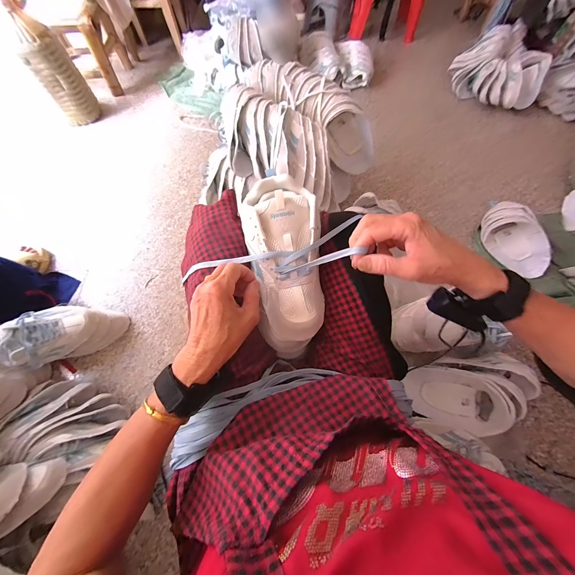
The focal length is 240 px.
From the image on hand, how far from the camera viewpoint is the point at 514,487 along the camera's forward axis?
0.185 meters

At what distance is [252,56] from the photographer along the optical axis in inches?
40.54

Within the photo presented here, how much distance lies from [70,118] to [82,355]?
1143 mm

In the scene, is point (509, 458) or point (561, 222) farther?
point (561, 222)

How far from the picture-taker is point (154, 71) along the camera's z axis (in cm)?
137.7

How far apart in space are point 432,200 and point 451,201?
0.074 meters

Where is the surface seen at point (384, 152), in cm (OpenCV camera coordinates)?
(42.3, -58.8, 106.2)

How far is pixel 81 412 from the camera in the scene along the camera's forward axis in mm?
605

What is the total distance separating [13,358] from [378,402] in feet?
2.813

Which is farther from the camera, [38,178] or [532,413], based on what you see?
[38,178]

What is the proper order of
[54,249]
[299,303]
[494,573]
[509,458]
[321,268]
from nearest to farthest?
[494,573] → [299,303] → [321,268] → [509,458] → [54,249]

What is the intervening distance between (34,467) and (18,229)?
0.872m

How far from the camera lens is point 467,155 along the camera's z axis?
1130 mm

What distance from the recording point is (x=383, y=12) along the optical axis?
4.601ft

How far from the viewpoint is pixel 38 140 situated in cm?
114.7

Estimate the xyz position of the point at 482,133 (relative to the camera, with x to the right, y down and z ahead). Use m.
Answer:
(0.937, -0.741, 1.168)

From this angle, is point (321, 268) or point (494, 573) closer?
point (494, 573)

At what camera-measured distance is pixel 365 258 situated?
0.274 m

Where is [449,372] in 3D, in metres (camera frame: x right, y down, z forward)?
(0.425, 0.224, 0.639)

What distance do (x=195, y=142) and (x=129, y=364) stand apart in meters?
0.986

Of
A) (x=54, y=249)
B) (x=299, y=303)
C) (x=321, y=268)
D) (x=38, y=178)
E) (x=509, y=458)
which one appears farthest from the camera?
(x=38, y=178)

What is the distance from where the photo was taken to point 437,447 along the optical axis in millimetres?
225

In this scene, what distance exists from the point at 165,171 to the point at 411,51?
167.5cm
